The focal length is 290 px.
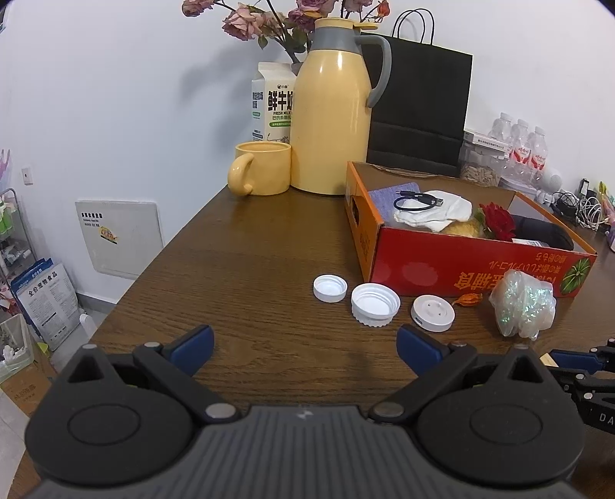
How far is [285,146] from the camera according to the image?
476 mm

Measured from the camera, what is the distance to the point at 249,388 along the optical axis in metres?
0.171

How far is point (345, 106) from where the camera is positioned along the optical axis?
40.3cm

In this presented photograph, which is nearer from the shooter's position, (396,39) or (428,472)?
(428,472)

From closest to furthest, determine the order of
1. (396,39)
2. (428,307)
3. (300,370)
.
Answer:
(300,370), (428,307), (396,39)

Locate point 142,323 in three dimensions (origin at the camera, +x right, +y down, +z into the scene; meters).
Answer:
(-0.138, 0.056, 0.209)

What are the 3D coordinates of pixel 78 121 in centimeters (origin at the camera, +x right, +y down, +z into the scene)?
(-78.3, -46.5, 67.4)

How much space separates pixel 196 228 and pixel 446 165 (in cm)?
51.9

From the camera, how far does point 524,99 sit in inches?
20.50

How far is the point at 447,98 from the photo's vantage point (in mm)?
482

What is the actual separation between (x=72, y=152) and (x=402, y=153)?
108.3 centimetres

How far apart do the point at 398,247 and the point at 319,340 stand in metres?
0.098

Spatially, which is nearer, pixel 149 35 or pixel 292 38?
pixel 292 38

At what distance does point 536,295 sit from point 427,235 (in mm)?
113

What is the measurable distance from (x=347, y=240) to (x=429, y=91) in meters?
0.409

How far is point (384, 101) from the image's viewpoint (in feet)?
1.702

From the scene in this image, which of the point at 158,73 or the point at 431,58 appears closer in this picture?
the point at 431,58

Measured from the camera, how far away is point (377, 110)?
531mm

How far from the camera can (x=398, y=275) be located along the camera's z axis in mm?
244

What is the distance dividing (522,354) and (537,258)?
228 mm

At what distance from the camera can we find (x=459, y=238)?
0.718 feet

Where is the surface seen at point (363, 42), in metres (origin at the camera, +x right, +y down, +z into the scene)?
(0.093, -0.345, 0.363)

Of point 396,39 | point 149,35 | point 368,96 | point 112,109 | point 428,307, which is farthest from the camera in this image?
point 112,109
